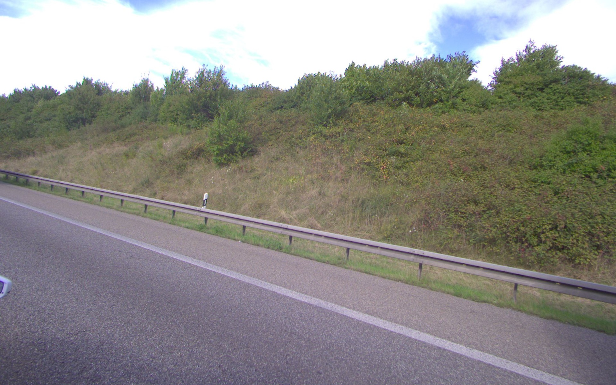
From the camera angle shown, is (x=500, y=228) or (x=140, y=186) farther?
(x=140, y=186)

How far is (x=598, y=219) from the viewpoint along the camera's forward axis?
9031mm

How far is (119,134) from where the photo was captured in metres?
34.4

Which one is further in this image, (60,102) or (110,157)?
(60,102)

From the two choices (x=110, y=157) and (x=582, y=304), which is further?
(x=110, y=157)

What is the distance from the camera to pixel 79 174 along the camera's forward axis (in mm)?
25866

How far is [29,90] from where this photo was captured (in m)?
60.6

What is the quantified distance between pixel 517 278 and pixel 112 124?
42.7 meters

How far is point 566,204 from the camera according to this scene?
32.0 feet

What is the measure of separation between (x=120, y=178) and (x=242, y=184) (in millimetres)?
11135

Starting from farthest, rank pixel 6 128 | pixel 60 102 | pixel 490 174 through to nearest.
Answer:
1. pixel 60 102
2. pixel 6 128
3. pixel 490 174

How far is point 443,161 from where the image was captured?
15032 mm

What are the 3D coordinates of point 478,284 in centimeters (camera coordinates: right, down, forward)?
(475, 225, 890)

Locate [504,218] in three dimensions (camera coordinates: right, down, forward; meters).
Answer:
(6.18, 0.55, 10.05)

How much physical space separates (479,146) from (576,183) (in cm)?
558

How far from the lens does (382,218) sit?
506 inches

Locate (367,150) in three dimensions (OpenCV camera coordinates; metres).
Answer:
(3.28, -2.76, 17.98)

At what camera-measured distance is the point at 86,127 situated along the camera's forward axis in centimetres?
4022

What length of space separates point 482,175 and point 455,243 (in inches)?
144

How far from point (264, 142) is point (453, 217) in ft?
52.7

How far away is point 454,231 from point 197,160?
1888 cm

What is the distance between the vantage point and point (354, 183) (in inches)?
653

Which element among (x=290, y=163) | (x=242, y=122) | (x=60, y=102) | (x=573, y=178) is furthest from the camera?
(x=60, y=102)
